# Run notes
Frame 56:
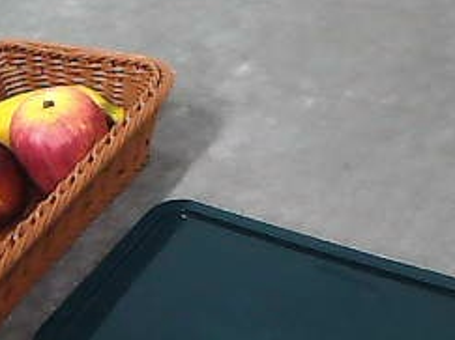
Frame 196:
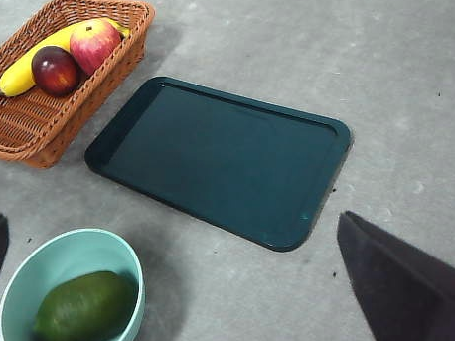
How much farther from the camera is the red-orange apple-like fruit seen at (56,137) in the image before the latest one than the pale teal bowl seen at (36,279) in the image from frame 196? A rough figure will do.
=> 18 centimeters
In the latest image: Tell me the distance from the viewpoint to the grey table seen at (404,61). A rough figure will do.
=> 53 centimeters
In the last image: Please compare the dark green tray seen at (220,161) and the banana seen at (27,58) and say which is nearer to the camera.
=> The dark green tray
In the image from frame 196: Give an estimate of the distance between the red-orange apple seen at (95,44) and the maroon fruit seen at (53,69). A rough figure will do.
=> 6 centimeters
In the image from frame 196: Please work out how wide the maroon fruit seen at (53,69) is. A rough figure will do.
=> 6 centimeters
